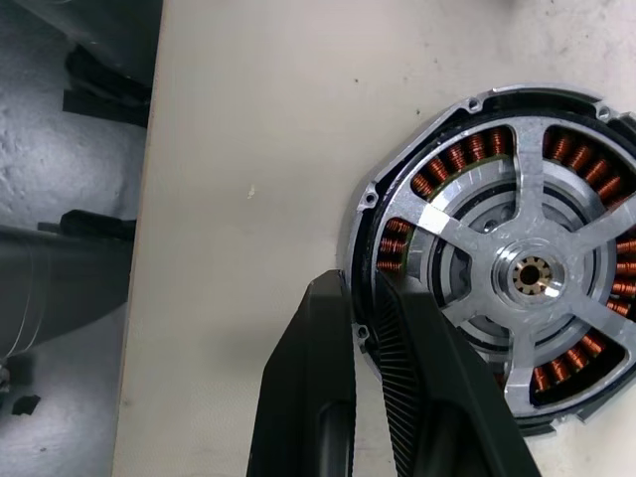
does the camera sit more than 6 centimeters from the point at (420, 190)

yes

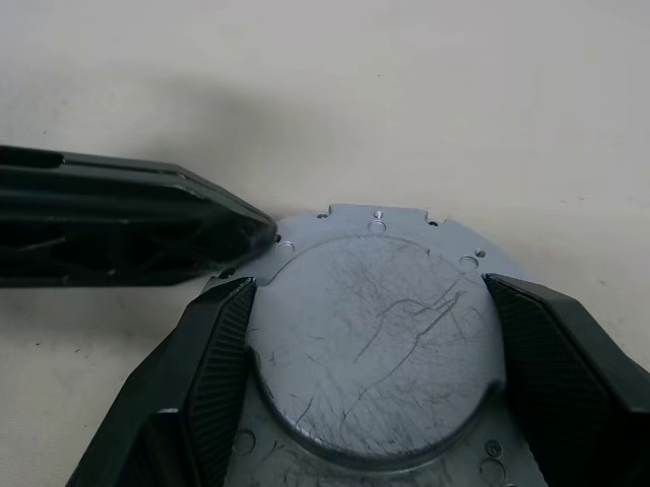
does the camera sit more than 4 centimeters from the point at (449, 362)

yes

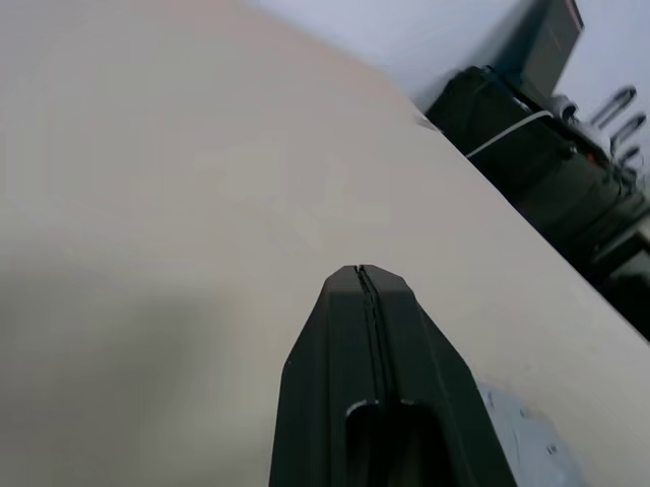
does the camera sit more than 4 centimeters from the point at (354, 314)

yes

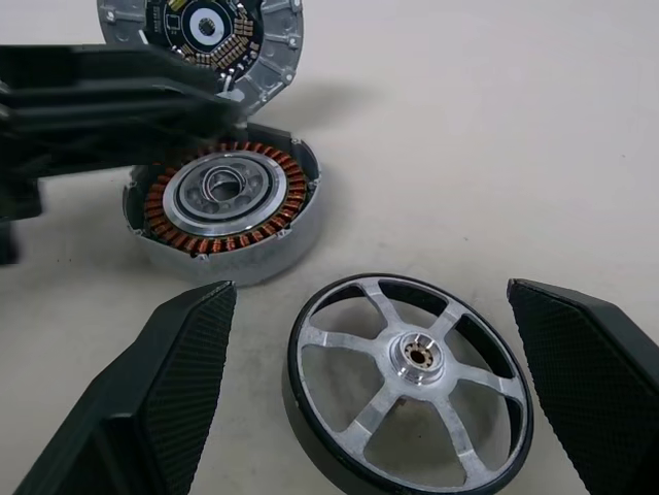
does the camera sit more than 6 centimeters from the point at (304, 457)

yes

